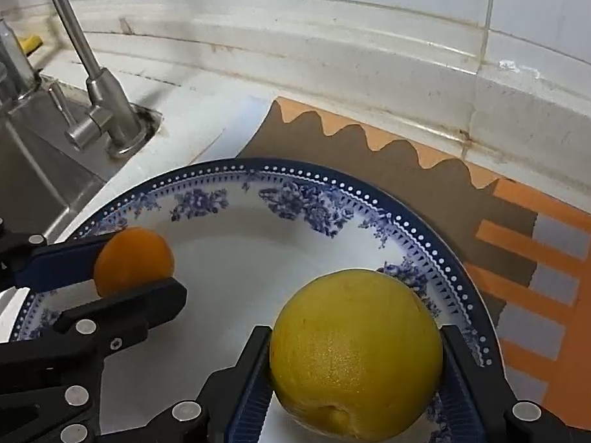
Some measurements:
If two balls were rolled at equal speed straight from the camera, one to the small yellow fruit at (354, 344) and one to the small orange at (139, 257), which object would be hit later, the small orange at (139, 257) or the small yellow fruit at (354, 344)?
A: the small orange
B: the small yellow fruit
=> A
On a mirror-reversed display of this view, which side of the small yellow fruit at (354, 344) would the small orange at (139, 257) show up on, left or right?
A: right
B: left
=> A
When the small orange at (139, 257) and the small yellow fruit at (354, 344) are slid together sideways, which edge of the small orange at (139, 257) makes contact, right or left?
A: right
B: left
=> A
